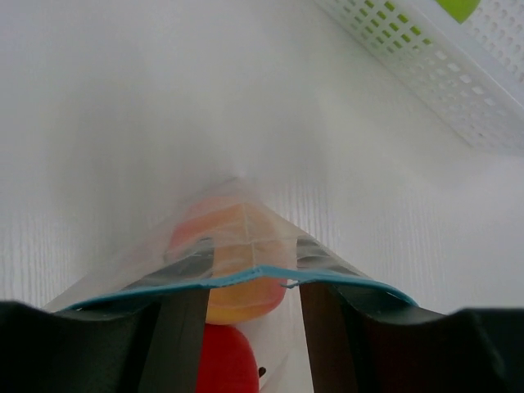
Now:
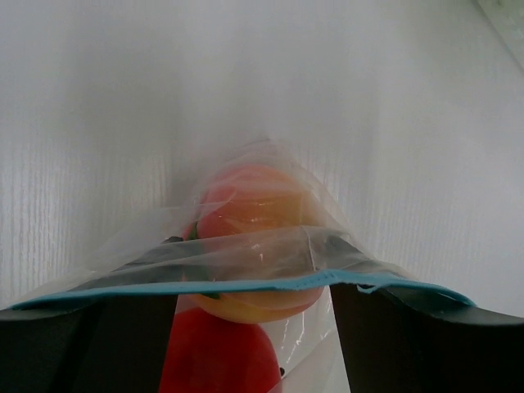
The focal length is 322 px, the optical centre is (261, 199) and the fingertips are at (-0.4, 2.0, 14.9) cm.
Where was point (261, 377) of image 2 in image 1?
[239, 373]
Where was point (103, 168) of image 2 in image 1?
[93, 218]
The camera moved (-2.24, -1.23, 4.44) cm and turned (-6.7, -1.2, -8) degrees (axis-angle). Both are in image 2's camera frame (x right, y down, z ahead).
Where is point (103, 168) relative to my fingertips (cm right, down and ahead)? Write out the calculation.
Match in image 1: (93, 218)
Lens distortion: small
With the camera's turn undone = (93, 218) rotated by (6.7, 1.2, 8) degrees = (102, 157)
Disparity in y = 157 − 168 = -11 px
Pixels from centre = 157 − 199 = -42 px
Depth = (focal length × move down − pixels from centre × move ahead) / disparity = (322 × (-1.23) − (-42) × 4.44) / (-11) = (-396.06 − (-186.48)) / (-11) = -209.58 / (-11) = 19.1 cm
Right of the camera = (x − centre x) × depth / focal length = (103 − 261) × 19.1 / 322 = -9.4 cm
Down from the camera = (y − centre y) × depth / focal length = (168 − 199) × 19.1 / 322 = -1.8 cm
From the fingertips = (right, down, depth) − fingertips = (-9.4, -1.8, 19.1) − (-0.4, 2.0, 14.9) = (-9.0, -3.8, 4.2) cm
Between the fingers? no
